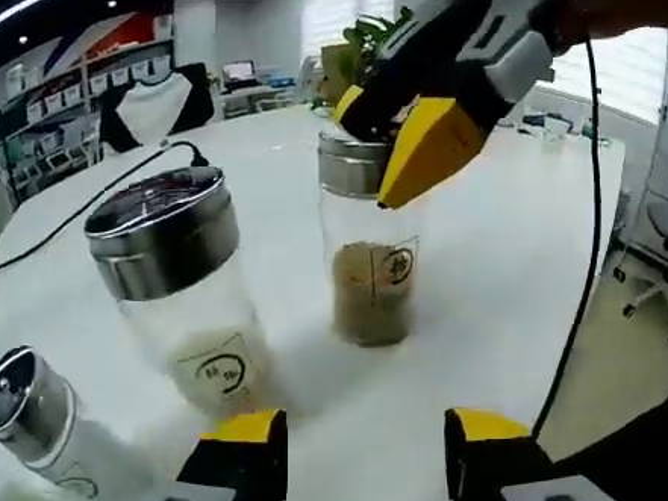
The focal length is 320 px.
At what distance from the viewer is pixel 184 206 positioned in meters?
0.082

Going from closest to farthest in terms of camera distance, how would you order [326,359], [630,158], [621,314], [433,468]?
1. [433,468]
2. [326,359]
3. [621,314]
4. [630,158]

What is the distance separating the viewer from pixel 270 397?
16.1cm

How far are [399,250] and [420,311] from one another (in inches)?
3.11

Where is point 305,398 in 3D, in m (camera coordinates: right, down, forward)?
(-0.017, 0.080, 0.159)

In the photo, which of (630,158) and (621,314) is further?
(630,158)

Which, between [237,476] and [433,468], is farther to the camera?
[433,468]

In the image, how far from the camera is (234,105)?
3.785m

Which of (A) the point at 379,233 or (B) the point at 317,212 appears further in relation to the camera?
(B) the point at 317,212

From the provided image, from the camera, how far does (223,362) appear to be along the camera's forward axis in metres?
0.106

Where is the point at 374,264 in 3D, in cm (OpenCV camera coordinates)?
(2.0, 0.7, 15.3)

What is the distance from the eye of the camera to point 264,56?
432.1 cm

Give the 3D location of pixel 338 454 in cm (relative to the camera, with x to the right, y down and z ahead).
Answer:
(0.0, 9.8, 13.1)

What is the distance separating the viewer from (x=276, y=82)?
320.2 cm

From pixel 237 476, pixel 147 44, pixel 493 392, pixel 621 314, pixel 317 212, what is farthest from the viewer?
pixel 147 44

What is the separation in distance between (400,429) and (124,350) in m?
0.197

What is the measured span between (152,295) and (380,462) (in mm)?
122

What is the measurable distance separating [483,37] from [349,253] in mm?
118

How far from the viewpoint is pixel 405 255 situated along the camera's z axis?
15.5 centimetres

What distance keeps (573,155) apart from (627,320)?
1079 millimetres

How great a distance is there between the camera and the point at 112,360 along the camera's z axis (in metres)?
0.181

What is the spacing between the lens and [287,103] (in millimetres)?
2627

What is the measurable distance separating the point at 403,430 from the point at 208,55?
5.457 meters
